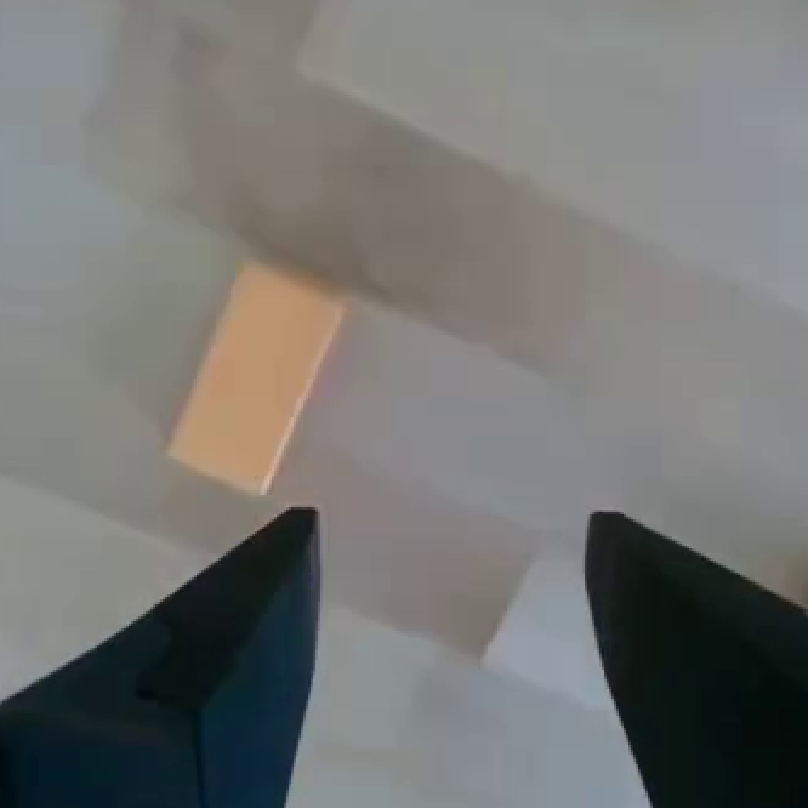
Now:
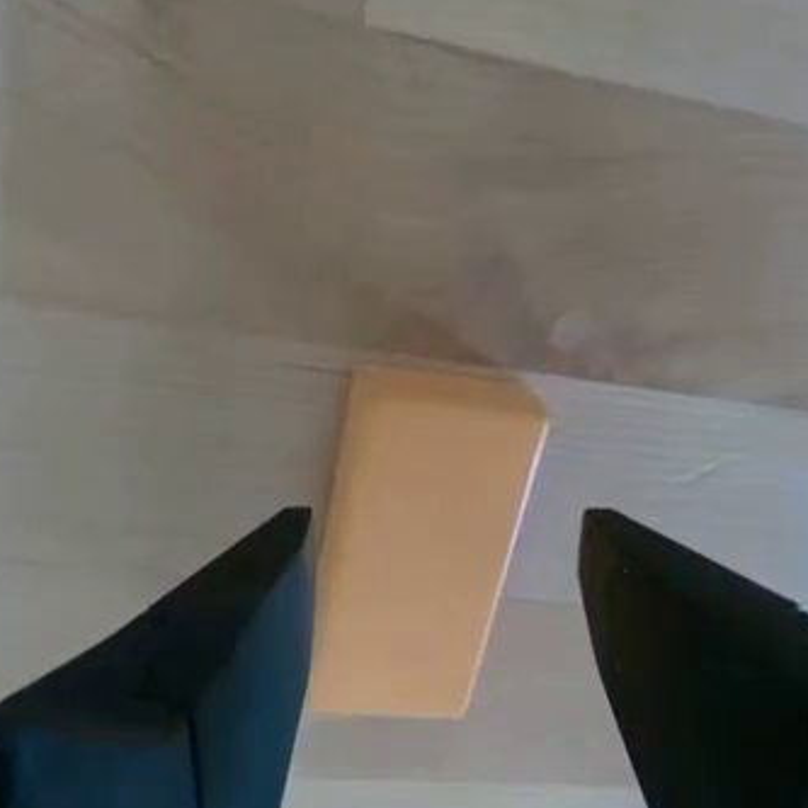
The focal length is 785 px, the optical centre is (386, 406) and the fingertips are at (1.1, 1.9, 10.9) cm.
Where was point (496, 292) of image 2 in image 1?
[334, 233]
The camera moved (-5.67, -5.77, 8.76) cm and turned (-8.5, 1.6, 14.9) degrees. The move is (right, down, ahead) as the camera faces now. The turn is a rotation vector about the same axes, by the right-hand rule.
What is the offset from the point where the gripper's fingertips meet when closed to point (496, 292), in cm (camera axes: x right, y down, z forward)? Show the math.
In image 1: (334, 233)
Lens distortion: small
With the camera's turn undone = (334, 233) rotated by (8.5, -1.6, -14.9) degrees = (249, 130)
Shift in x = 249 - 496 = -247 px
Pixels from centre = 249 - 386 = -137 px
Depth = (focal length * move right - pixels from centre * move ahead) / shift = (785 * (-5.67) - (-137) * 8.76) / (-247) = (-4450.95 - (-1200.12)) / (-247) = -3250.83 / (-247) = 13.2 cm
Right of the camera = (x - centre x) * depth / focal length = (496 - 386) * 13.2 / 785 = 1.8 cm
Down from the camera = (y - centre y) * depth / focal length = (292 - 406) * 13.2 / 785 = -1.9 cm
Offset = (right, down, depth) - fingertips = (1.8, -1.9, 13.2) - (1.1, 1.9, 10.9) = (0.7, -3.8, 2.3) cm
If I closed now, would that point be between the fingertips? no
